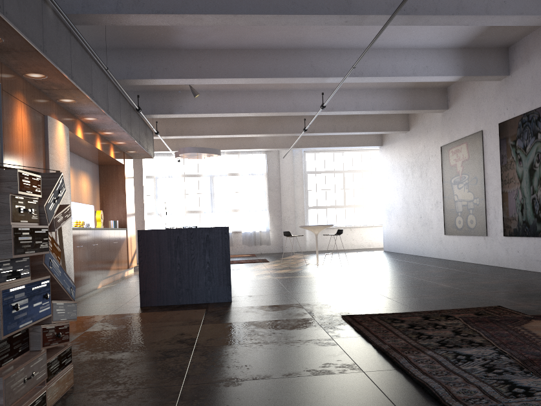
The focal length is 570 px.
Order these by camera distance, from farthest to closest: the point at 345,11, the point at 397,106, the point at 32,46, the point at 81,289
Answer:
1. the point at 397,106
2. the point at 81,289
3. the point at 345,11
4. the point at 32,46

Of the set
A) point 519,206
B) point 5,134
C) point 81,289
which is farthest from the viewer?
point 519,206

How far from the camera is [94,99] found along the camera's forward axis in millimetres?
7887

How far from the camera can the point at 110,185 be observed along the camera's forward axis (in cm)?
1269

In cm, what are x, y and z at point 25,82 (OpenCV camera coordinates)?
(-278, -137, 670)

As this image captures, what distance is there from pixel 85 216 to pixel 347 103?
6.14 m

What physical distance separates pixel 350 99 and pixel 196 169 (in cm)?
948

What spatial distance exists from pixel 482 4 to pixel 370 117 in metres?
8.72

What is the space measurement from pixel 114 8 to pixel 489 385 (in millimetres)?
5821

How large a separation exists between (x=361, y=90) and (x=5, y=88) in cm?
844

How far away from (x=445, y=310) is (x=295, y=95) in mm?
8036

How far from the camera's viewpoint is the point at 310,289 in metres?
8.30

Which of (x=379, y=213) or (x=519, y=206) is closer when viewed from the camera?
(x=519, y=206)

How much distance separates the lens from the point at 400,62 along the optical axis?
9.99m

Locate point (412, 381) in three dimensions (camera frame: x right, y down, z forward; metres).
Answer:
(0.82, 1.03, 3.22)

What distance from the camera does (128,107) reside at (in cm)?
1059

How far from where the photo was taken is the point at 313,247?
21.4 meters

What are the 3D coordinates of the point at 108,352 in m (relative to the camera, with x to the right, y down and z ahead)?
(-1.27, 1.17, 4.51)

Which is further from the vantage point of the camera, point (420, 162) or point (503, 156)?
point (420, 162)

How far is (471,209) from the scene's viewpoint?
39.0 feet

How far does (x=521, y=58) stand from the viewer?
9700mm

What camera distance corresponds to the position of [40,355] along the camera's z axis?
117 inches

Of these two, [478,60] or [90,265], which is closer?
[90,265]
